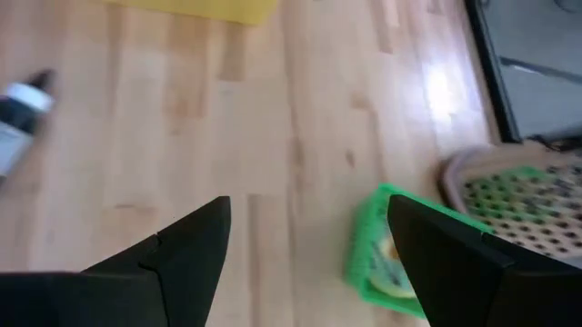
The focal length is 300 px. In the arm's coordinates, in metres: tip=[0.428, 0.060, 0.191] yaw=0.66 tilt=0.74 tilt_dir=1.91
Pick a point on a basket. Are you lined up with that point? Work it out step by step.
Basket: pixel (386, 250)
Going straight down, the gripper lands at: (244, 243)
Offset right in the picture ≈ 0.138 m
Offset up in the picture ≈ -0.005 m
Picture right, in the arm's axes = (cos(yaw), sin(yaw)) = (cos(0.66), sin(0.66)) = (0.790, 0.613)
Picture up, in the arm's axes = (-sin(yaw), cos(yaw)) = (-0.613, 0.790)
Move = offset right × picture right + offset up × picture up = 0.138 × (0.790, 0.613) + (-0.005) × (-0.613, 0.790) = (0.112, 0.081) m
Goal = tip + move = (0.428, 0.060) + (0.112, 0.081) = (0.540, 0.141) m
Length of the move = √(0.112² + 0.081²) = 0.138 m
Lined up (within 0.02 m)? 0.138 ≥ 0.02, so no
